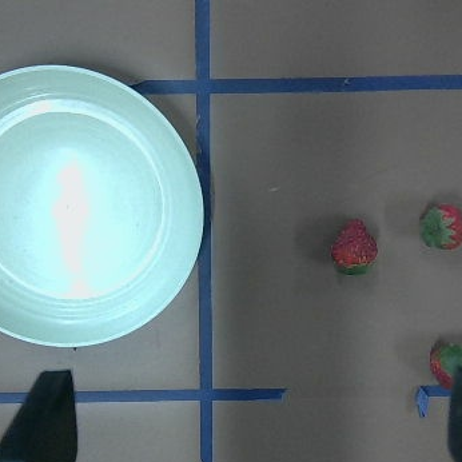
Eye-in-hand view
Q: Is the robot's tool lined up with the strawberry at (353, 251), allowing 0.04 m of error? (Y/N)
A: N
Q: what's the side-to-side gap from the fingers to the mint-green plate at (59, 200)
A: I'd say 13.1 cm to the left.
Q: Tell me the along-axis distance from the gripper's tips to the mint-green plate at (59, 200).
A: 29.2 cm in the pointing direction.
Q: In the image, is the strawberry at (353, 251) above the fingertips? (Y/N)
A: Y.
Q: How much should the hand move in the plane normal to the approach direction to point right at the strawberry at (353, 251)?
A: Move the gripper 7.8 cm to the right and 3.2 cm down.
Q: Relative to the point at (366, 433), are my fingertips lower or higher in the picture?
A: The fingertips are higher in the picture.
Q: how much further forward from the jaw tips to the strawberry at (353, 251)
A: Around 27.8 cm forward.
